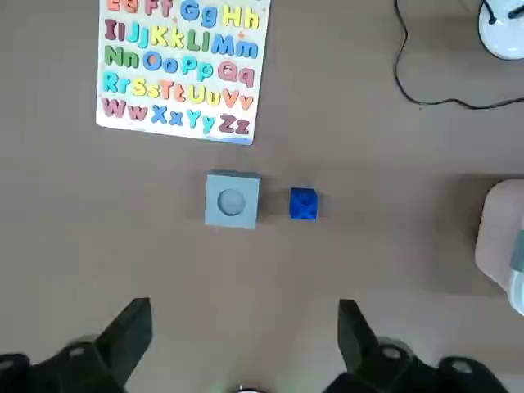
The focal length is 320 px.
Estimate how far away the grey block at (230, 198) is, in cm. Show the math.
Real size ~ 9.1 cm
Edges: (205, 197), (257, 201)
Size in pixels = sqrt((257 - 205)**2 + (201 - 197)**2) = 52 px
Depth = focal length * real size / size in pixels = 320 * 9.1 / 52 = 56.0 cm
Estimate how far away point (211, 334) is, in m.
0.697
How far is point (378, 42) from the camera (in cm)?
56.4
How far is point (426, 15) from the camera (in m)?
0.553
